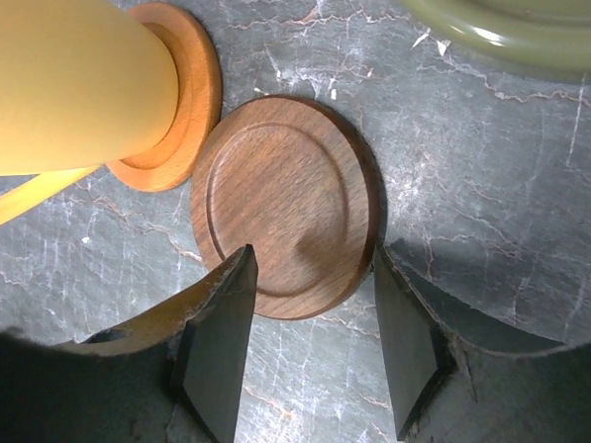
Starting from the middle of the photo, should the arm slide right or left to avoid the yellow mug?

right

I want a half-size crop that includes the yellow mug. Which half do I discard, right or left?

right

